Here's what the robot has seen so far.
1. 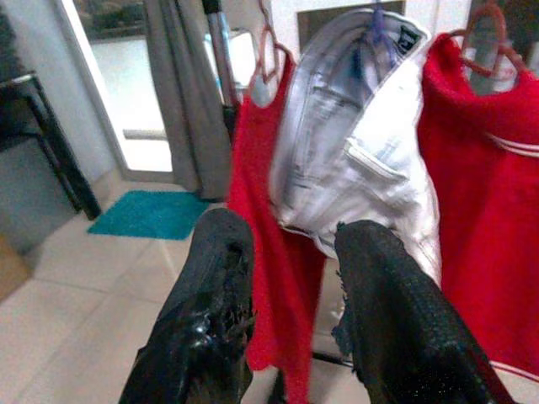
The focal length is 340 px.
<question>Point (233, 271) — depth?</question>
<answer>7.4 centimeters</answer>
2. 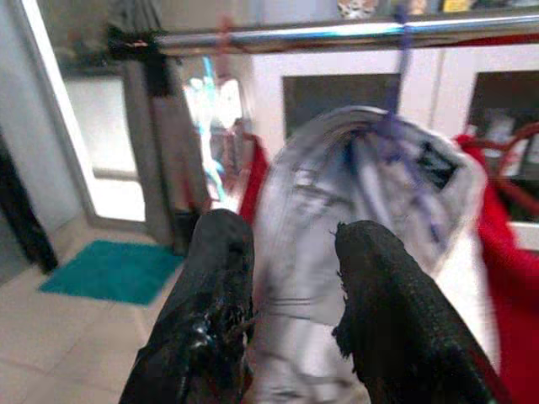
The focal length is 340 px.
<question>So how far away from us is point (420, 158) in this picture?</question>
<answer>27.9 centimeters</answer>
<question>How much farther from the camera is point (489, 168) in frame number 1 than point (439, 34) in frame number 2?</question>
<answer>10.2 centimeters</answer>
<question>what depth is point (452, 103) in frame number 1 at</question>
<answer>32.8 centimeters</answer>
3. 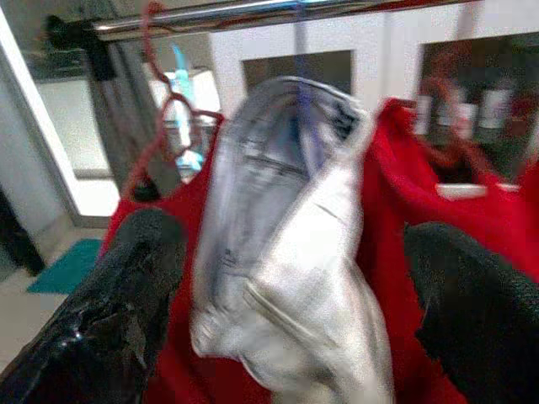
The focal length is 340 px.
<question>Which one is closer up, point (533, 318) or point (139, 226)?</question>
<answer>point (533, 318)</answer>
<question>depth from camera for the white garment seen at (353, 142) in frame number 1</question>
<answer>27.6 centimeters</answer>
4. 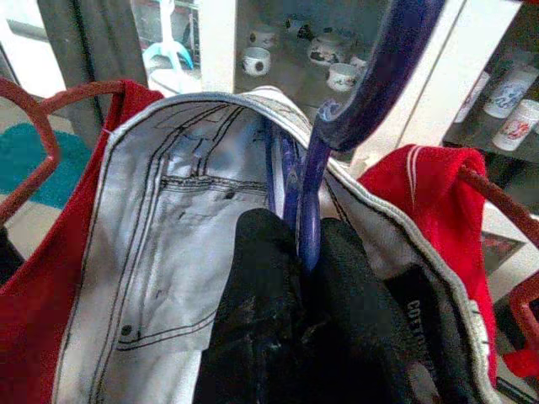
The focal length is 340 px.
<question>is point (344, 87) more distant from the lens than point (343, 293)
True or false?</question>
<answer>true</answer>
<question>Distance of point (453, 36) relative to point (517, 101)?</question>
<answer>21.2 centimeters</answer>
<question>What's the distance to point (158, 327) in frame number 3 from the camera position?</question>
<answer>7.6 centimeters</answer>
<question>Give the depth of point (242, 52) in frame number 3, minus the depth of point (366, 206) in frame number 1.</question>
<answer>43.8 centimeters</answer>
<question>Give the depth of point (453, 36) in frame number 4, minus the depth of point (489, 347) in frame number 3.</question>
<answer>40.7 centimeters</answer>
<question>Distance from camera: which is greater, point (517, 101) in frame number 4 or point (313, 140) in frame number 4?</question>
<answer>point (517, 101) in frame number 4</answer>
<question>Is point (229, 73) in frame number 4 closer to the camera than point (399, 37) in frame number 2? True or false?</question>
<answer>false</answer>
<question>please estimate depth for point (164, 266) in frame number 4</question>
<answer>16.1 centimeters</answer>
